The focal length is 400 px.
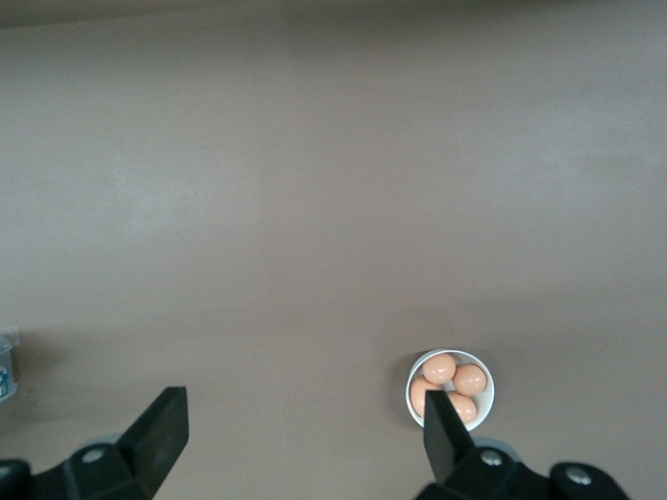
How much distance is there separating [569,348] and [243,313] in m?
0.469

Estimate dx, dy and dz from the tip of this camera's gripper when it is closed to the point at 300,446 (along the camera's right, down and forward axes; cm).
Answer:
(-4.1, 22.6, 42.5)

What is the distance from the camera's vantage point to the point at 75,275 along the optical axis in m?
0.580

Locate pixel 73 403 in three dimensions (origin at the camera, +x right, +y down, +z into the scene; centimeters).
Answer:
(-38.9, 22.6, 59.2)

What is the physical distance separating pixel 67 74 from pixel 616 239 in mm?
805

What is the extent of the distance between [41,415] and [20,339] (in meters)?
0.118

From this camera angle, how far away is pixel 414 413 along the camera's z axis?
0.536m

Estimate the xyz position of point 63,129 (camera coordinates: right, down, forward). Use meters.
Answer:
(-0.386, -0.173, 0.565)

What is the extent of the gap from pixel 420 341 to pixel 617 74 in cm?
45.7

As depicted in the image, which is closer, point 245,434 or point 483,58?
point 483,58

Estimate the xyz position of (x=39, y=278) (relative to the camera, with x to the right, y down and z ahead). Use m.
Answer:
(-0.432, 0.039, 0.581)

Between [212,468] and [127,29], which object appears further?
[212,468]

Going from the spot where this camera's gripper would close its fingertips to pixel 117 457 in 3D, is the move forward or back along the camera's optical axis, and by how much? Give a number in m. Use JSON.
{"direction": "back", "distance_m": 0.059}

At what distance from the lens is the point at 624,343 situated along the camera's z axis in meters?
0.570

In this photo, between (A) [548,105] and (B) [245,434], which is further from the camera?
(B) [245,434]

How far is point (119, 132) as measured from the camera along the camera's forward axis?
1.850ft

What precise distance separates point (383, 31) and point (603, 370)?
570mm

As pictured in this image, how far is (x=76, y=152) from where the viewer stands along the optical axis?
567mm

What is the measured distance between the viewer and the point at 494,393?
22.74 inches

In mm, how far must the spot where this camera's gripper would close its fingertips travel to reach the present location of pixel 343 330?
417

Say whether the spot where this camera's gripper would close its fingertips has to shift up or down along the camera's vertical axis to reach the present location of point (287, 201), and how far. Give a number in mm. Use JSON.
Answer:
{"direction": "up", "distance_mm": 130}

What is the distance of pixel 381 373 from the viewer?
0.579m

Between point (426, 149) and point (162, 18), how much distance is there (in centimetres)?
40.9

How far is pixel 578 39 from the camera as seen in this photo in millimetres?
545

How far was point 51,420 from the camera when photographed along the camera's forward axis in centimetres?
59.4
